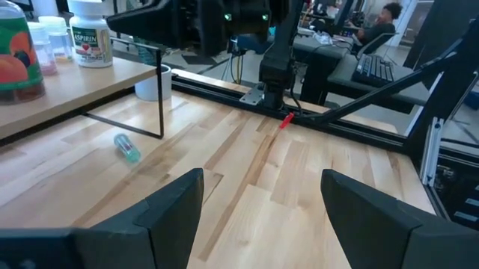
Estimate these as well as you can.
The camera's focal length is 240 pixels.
Q1. If the gripper must avoid moving toward the small green-capped vial at (126, 147), should it shift left or right in the camera image?
A1. right

Q2. Turn the image upside down: which of the white aspirin bottle at (90, 33) or the small green-capped vial at (126, 147) would now appear lower?
A2. the white aspirin bottle

